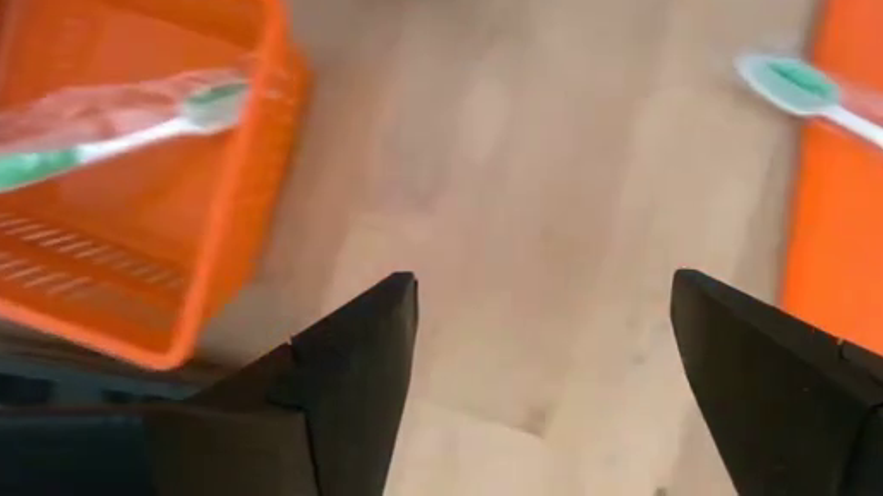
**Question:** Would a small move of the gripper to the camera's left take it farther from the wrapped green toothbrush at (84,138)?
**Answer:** no

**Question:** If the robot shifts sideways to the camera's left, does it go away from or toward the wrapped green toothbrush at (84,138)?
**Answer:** toward

